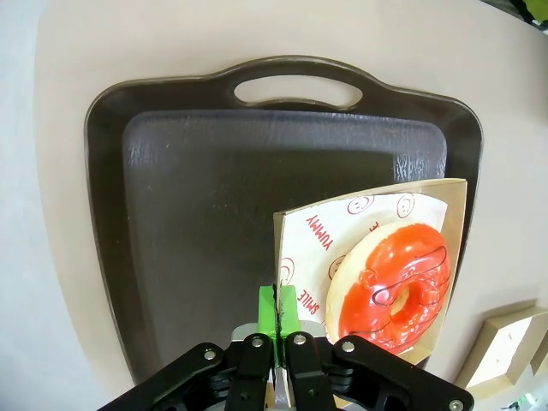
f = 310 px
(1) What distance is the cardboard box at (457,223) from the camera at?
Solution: About 7.2 inches from the camera.
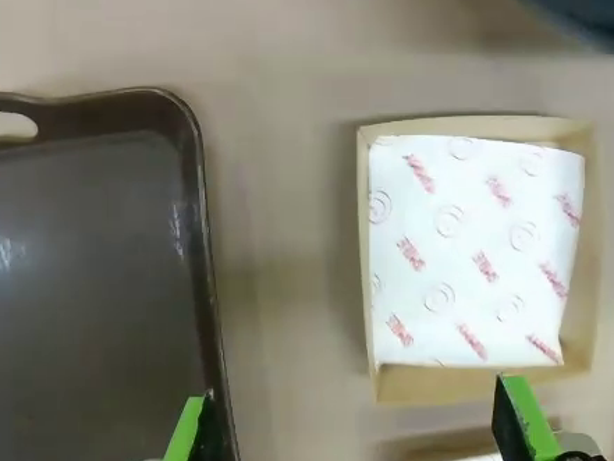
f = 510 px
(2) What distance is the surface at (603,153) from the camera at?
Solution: About 10.3 inches from the camera.
